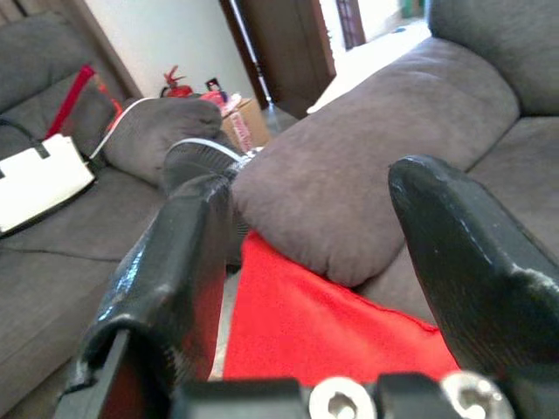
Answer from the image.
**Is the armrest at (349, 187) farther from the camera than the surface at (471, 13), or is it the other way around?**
The surface at (471, 13)

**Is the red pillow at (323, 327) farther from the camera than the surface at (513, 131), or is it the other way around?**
The surface at (513, 131)

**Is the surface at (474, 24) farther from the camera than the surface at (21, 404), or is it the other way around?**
The surface at (21, 404)

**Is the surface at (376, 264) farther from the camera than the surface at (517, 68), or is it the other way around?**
The surface at (517, 68)

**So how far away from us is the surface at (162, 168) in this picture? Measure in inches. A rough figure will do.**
About 35 inches

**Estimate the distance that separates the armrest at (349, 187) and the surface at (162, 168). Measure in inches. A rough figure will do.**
About 21 inches

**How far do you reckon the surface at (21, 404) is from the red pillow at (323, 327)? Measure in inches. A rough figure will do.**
About 34 inches

